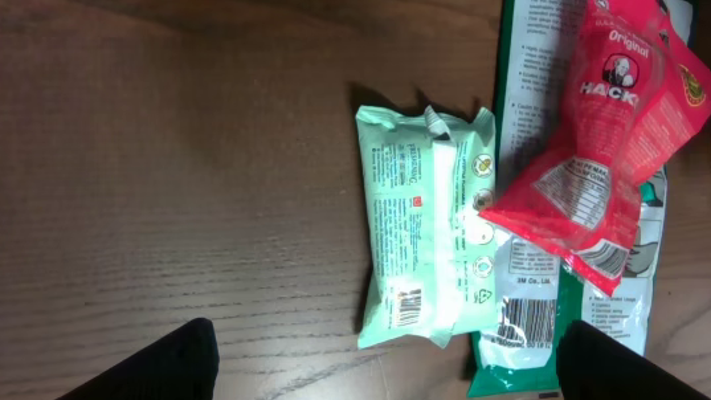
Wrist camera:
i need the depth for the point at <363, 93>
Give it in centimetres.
23.4
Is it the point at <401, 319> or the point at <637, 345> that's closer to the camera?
point at <401, 319>
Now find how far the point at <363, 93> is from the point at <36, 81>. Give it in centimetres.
15.2
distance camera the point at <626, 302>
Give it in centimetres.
27.1
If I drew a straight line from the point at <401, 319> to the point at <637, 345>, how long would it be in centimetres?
17.7
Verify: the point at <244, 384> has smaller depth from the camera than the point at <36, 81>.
Nope.
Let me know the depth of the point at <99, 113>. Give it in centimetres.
20.9
